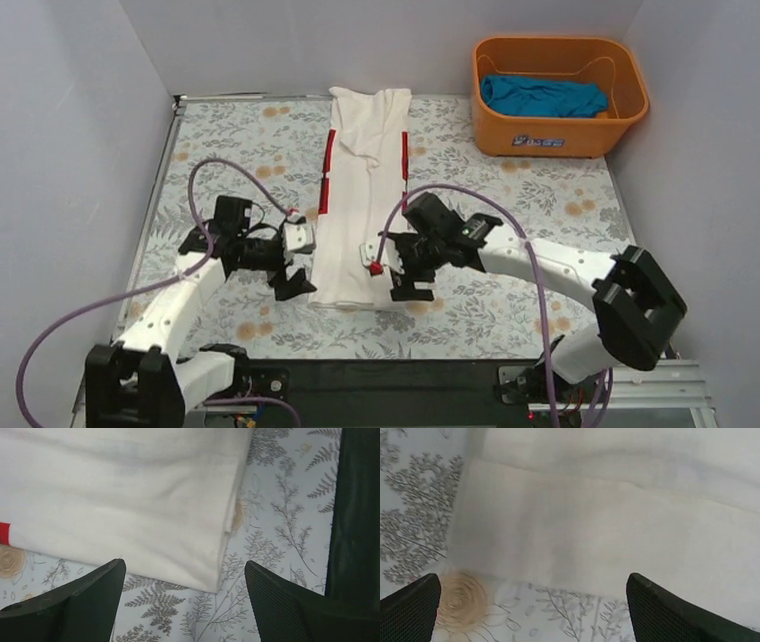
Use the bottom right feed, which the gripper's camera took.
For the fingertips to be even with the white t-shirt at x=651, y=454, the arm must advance 9.8 cm.
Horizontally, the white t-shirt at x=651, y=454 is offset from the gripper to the right.
